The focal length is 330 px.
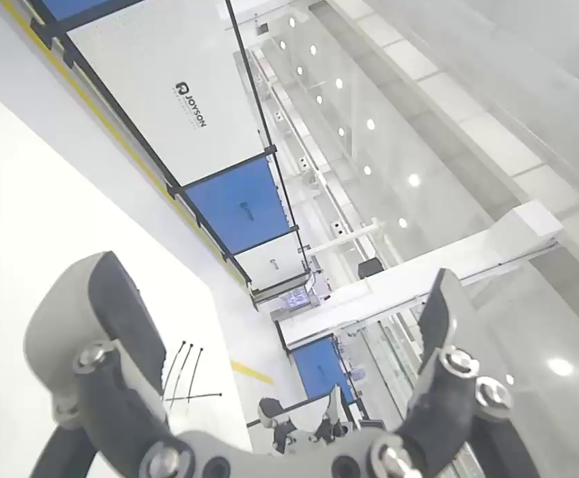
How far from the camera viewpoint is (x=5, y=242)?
0.278m

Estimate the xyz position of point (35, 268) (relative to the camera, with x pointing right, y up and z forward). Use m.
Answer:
(-0.251, -0.029, 0.303)

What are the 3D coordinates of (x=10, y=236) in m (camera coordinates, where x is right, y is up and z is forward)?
(-0.262, 0.003, 0.286)

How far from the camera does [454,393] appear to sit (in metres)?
0.071

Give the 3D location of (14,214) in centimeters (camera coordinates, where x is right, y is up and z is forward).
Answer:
(-27.1, 2.5, 30.0)

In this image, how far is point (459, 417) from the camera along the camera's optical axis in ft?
0.224

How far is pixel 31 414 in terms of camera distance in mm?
243

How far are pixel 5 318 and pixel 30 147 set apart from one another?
0.693 feet

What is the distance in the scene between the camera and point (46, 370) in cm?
7.1

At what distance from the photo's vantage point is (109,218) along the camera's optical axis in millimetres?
478

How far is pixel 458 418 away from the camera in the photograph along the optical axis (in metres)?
0.068

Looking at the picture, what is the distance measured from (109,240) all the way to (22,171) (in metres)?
0.151

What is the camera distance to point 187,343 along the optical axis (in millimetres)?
610

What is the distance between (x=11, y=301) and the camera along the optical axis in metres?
0.262
